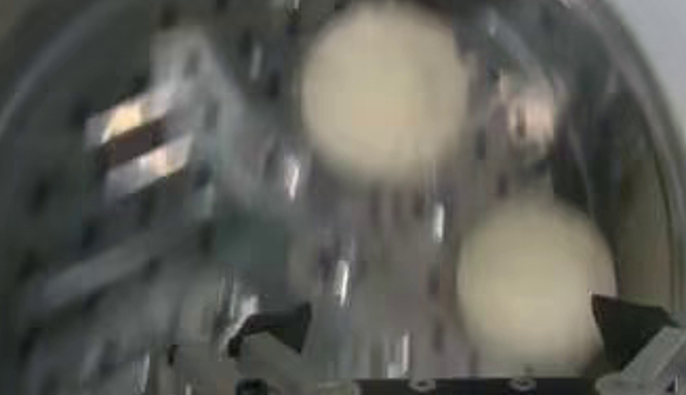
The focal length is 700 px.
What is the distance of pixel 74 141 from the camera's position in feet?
0.985

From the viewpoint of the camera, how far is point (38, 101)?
29.3 cm

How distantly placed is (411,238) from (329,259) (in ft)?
0.131

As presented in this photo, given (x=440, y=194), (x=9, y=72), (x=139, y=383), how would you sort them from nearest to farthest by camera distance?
(x=9, y=72) < (x=139, y=383) < (x=440, y=194)

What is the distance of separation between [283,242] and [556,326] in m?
0.125

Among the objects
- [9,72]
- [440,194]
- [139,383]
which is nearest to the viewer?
[9,72]

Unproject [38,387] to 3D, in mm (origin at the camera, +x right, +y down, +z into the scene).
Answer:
(-117, 74, 290)

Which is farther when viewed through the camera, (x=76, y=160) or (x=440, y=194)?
(x=440, y=194)

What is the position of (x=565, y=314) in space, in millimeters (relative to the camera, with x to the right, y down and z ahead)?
(95, 50, 292)

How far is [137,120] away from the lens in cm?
30.6

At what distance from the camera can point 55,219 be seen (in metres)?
0.297

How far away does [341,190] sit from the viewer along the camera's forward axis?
32.3 cm

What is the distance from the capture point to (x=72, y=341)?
0.295 meters

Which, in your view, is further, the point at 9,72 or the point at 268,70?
the point at 268,70

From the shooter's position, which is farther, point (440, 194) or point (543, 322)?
point (440, 194)

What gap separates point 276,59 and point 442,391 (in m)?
0.199

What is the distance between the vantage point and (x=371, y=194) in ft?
1.068

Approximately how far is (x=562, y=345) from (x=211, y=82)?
7.54 inches

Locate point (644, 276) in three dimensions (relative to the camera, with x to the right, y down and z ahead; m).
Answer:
(0.140, 0.037, 0.310)

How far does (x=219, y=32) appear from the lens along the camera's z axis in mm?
315

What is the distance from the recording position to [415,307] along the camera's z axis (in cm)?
32.6

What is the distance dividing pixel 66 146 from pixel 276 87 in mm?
91

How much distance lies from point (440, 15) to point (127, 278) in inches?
7.19
